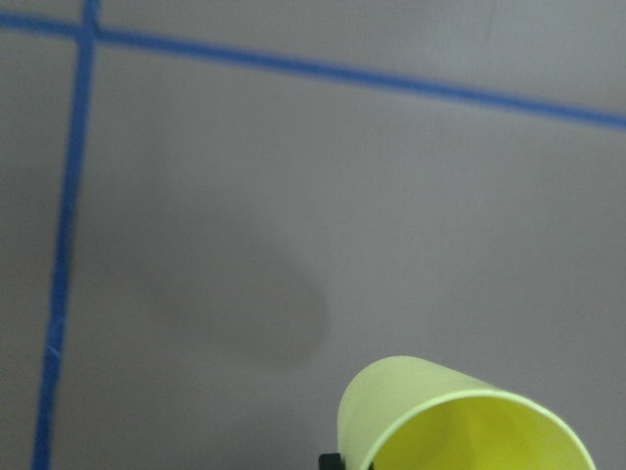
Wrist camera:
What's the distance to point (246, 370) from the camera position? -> 28.6cm.
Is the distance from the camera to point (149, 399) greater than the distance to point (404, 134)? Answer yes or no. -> No.
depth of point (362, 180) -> 30.9cm.
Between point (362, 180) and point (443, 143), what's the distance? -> 6.6cm.
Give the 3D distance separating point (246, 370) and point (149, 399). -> 6.0cm.
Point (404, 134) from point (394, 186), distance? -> 3.7cm.
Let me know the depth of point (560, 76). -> 33.7cm.
